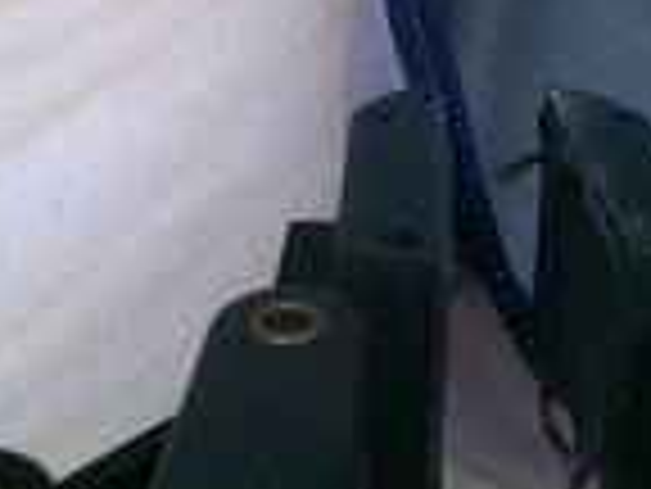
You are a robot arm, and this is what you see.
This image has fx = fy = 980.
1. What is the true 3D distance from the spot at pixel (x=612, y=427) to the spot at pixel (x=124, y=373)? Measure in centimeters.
approx. 8.3 cm
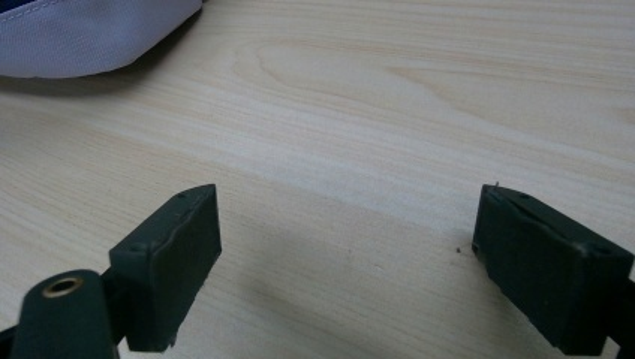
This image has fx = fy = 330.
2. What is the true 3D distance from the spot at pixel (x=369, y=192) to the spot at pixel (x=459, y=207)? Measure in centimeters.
approx. 3.2 cm
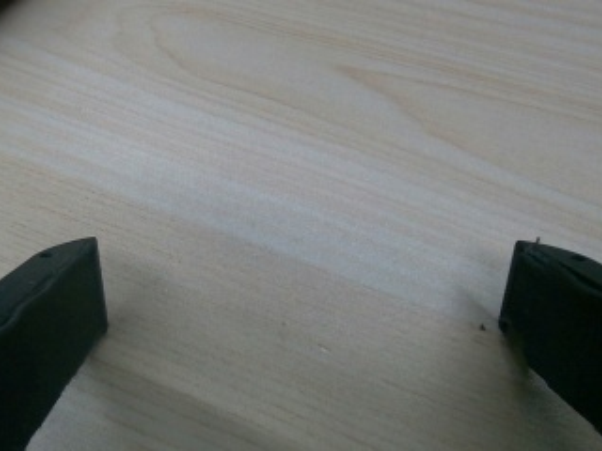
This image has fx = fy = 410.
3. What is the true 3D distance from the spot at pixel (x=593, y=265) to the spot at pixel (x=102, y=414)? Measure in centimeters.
approx. 10.2 cm
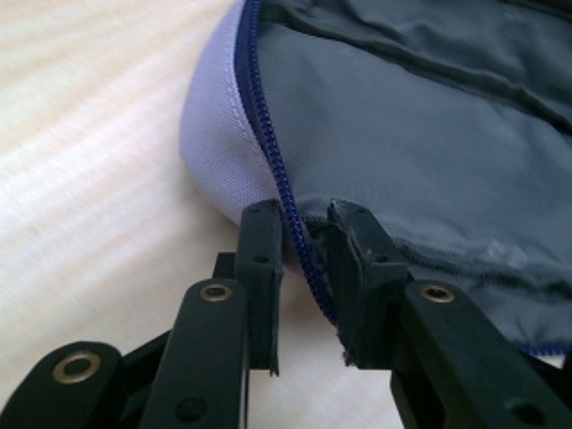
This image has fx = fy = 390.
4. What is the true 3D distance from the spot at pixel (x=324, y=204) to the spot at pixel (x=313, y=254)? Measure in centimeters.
approx. 4.1 cm
